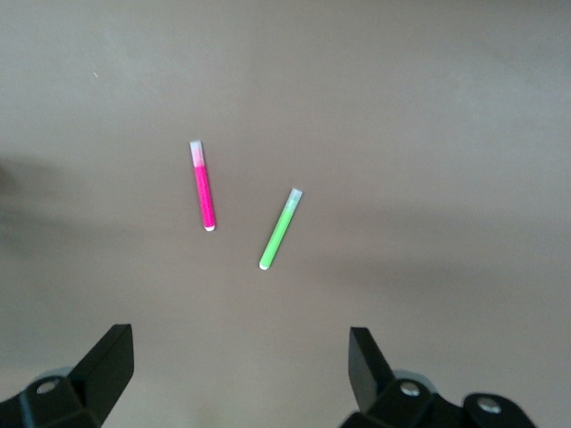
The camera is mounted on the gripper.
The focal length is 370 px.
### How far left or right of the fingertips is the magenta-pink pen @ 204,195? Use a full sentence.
Seen from the wrist camera, the magenta-pink pen @ 204,195 is offset from the fingertips by 8.0 centimetres left.

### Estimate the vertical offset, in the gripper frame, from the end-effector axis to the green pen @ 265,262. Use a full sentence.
In the end effector's frame, the vertical correction needed to align with the green pen @ 265,262 is 7.7 centimetres down.

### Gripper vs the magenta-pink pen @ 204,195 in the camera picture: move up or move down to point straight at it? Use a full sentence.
In this camera frame, the fingers aim at the magenta-pink pen @ 204,195 once they move up.

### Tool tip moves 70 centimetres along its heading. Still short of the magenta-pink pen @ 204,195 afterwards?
no

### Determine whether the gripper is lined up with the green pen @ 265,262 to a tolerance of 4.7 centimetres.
no

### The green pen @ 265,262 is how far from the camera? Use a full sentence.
In camera coordinates, the green pen @ 265,262 has a depth of 56.3 centimetres.

